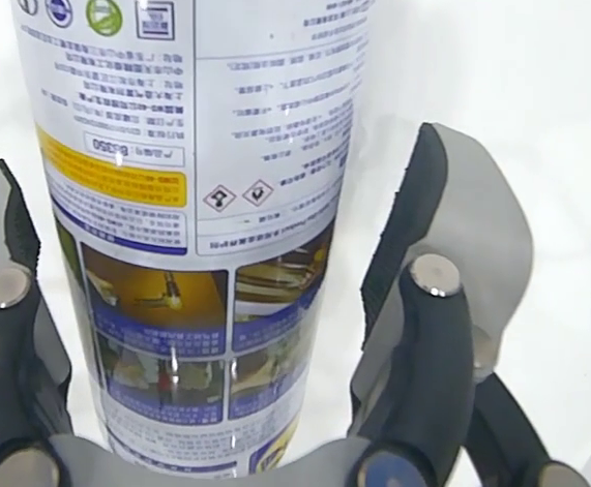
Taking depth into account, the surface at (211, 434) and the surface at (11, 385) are 0.055 m apart.
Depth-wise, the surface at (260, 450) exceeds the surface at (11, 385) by 0.059 m.
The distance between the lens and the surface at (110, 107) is 0.070 m.
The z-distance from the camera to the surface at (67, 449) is 0.067 m.
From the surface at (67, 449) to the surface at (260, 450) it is 0.071 m.
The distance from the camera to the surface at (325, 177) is 0.095 m.
